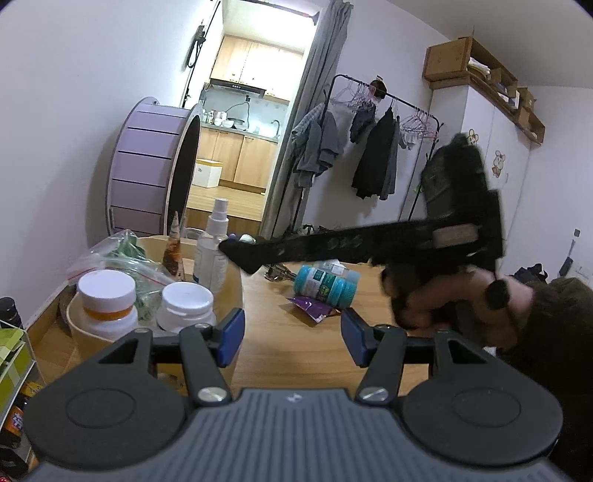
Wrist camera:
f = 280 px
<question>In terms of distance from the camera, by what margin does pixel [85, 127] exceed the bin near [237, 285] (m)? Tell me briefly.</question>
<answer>0.477 m farther.</answer>
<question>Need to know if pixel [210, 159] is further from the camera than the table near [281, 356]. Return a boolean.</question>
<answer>True</answer>
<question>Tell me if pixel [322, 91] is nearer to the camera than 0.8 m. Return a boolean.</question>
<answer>False</answer>
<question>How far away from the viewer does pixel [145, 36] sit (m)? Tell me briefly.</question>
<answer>0.902 m from the camera.</answer>
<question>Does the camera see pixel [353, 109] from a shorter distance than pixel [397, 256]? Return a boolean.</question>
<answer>False</answer>
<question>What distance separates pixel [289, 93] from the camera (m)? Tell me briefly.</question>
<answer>3.471 m.</answer>
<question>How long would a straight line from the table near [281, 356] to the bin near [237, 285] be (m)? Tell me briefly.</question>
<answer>I'd say 0.090 m.</answer>
